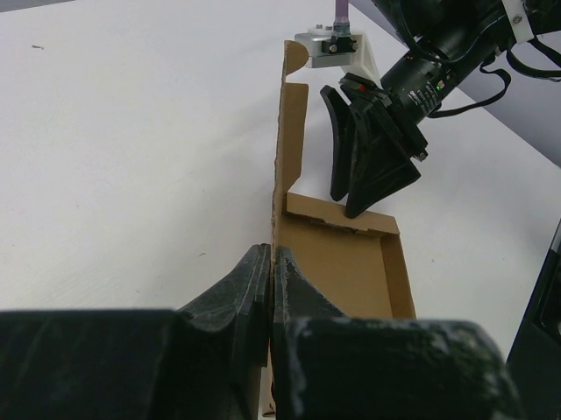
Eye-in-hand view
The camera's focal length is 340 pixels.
Between the spot at <303, 280> and the spot at <543, 127>, the one that lies farther from the camera is the spot at <543, 127>.
Relative to the camera, the spot at <88, 30> sits at a depth of 43.9 centimetres.
The range from the camera to the spot at <120, 276> is 29.8 centimetres.
